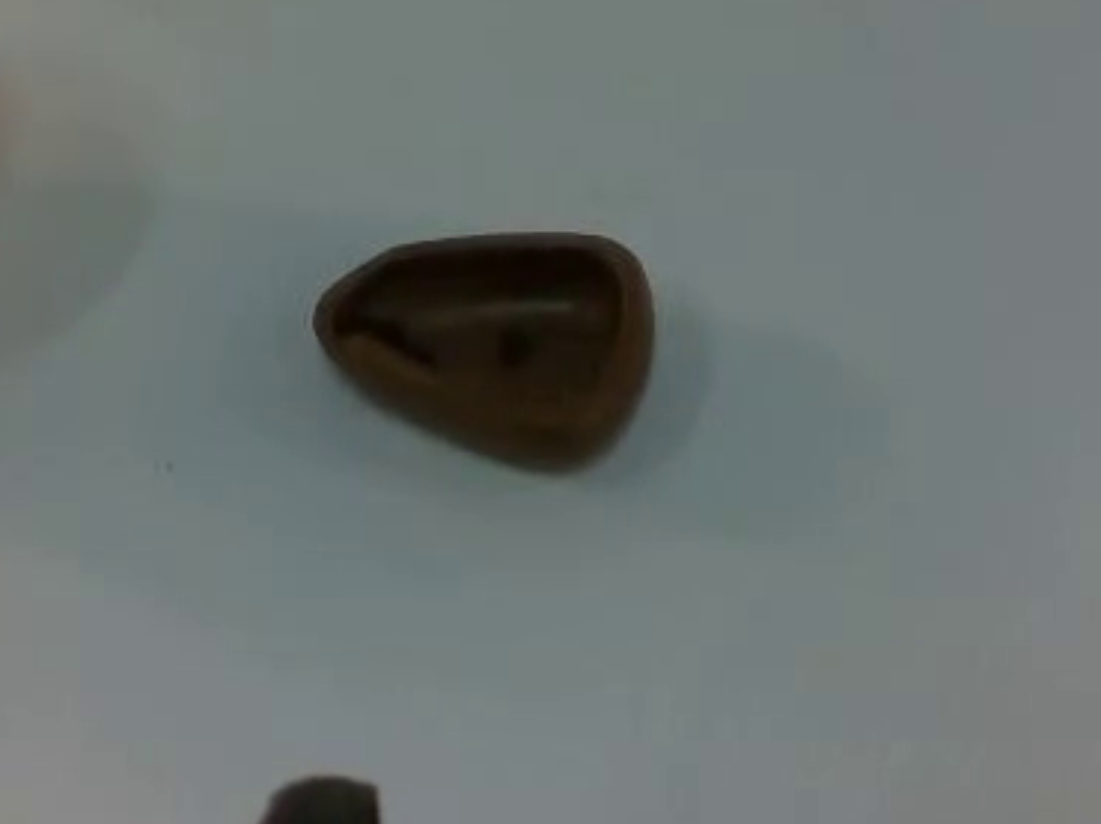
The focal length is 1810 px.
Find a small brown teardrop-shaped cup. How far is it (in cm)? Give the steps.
Pixel: (504, 343)
Endpoints: (325, 351), (650, 351)
Size in the image = 650 − 325 = 325 px
Physical size ≈ 9.0 cm
Depth = focal length × physical size ÷ size in the image = 1810 × 9.0 ÷ 325 = 50.1 cm
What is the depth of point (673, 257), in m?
0.543
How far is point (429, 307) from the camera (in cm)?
51.5
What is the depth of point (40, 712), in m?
0.449
